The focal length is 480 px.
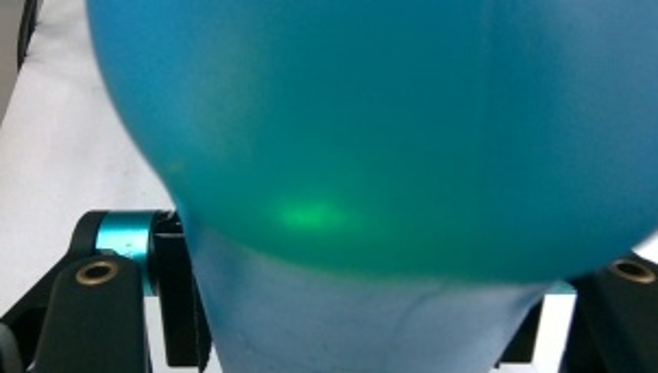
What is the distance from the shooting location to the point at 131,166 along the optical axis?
0.292 metres

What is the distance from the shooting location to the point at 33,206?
269 millimetres

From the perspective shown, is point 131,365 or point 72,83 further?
point 72,83

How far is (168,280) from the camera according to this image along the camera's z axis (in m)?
0.085

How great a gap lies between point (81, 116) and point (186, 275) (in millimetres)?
276

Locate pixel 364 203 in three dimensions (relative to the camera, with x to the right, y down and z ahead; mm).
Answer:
(4, 2, 51)

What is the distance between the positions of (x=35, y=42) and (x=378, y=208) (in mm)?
398

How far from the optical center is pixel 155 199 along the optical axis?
28.0cm

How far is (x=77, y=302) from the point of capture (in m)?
0.061

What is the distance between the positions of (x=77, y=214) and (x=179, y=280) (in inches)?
8.67

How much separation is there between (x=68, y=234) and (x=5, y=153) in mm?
82

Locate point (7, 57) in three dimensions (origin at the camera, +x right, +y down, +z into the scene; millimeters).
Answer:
(-830, -331, 1126)

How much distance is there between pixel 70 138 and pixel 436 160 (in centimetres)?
31.1

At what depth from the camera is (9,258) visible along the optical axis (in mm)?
250

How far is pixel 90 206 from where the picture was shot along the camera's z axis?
0.273 metres

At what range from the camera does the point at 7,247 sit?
0.253 meters

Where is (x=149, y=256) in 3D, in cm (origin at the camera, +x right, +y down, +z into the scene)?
(-3.2, 1.2, 8.2)

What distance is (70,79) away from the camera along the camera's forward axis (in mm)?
328

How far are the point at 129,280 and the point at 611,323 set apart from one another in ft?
0.215

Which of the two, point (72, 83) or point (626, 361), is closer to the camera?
point (626, 361)

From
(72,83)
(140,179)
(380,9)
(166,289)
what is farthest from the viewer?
(72,83)

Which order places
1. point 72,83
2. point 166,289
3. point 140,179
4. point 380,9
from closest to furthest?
1. point 380,9
2. point 166,289
3. point 140,179
4. point 72,83

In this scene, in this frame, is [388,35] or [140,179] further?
[140,179]
